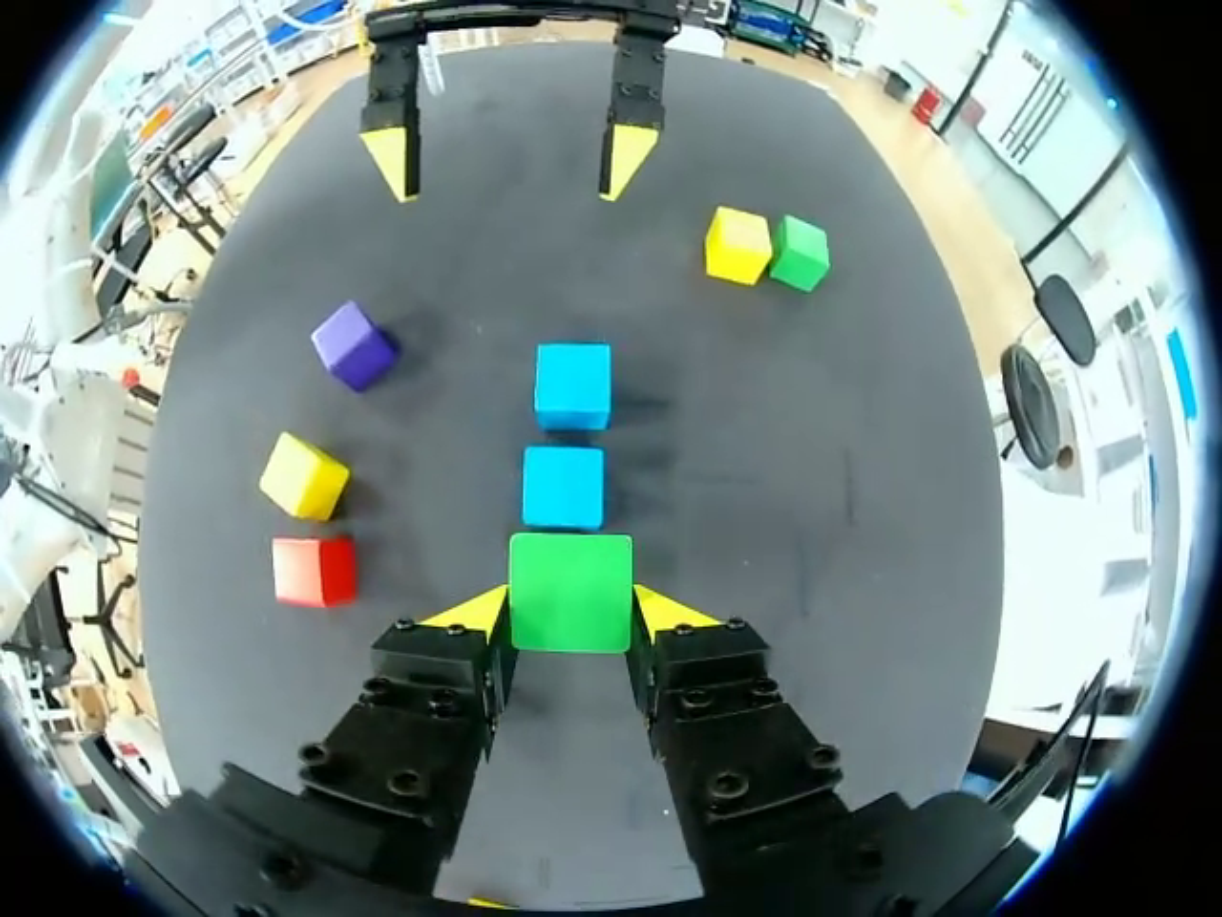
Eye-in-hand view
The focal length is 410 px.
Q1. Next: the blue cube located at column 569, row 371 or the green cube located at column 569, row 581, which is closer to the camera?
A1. green cube

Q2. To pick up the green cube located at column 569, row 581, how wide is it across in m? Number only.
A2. 0.028

